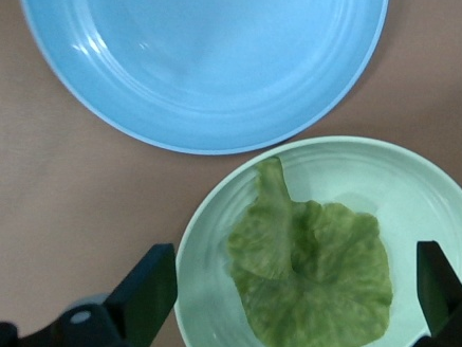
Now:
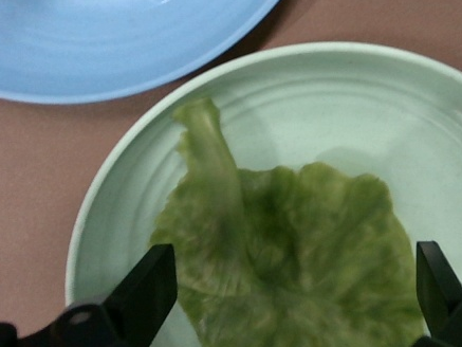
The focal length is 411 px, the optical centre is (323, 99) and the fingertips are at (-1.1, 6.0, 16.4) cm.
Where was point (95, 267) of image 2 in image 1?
[190, 252]
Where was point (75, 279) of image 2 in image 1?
[181, 259]
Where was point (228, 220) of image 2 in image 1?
[282, 231]
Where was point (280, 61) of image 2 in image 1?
[325, 143]
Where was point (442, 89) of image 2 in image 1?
[418, 167]
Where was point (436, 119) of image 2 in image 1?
[412, 182]
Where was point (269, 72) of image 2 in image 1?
[315, 146]
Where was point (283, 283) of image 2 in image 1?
[305, 274]
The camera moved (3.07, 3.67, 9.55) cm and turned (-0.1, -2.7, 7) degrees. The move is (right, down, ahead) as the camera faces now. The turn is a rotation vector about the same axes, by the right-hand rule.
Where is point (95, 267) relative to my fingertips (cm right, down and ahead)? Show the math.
Same point in image 1: (190, 252)
Lens distortion: small
Without the rotation = (190, 252) rotated by (0.1, 2.7, -7) degrees = (230, 263)
Shift in x = 230 - 95 = 135 px
Pixels from centre = 230 - 323 = -93 px
Depth = (focal length * move right - pixels from centre * move ahead) / shift = (411 * 3.07 - (-93) * 9.55) / 135 = (1261.77 - (-888.15)) / 135 = 2149.92 / 135 = 15.9 cm
Right of the camera: about -9.0 cm
Down from the camera: about 6.6 cm
From the fingertips = (right, down, depth) - fingertips = (-9.0, 6.6, 15.9) - (-1.1, 6.0, 16.4) = (-7.9, 0.6, -0.5) cm
If I closed now, would that point be between the fingertips? no
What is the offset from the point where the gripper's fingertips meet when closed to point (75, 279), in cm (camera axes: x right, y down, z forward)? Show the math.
Same point in image 1: (181, 259)
Lens distortion: small
Without the rotation = (181, 259) rotated by (0.1, 2.7, -7) degrees = (222, 271)
Shift in x = 222 - 75 = 147 px
Pixels from centre = 222 - 323 = -101 px
Depth = (focal length * move right - pixels from centre * move ahead) / shift = (411 * 3.07 - (-101) * 9.55) / 147 = (1261.77 - (-964.55)) / 147 = 2226.32 / 147 = 15.1 cm
Right of the camera: about -9.3 cm
Down from the camera: about 6.7 cm
From the fingertips = (right, down, depth) - fingertips = (-9.3, 6.7, 15.1) - (-1.1, 6.0, 16.4) = (-8.2, 0.7, -1.3) cm
If I closed now, would that point be between the fingertips? no
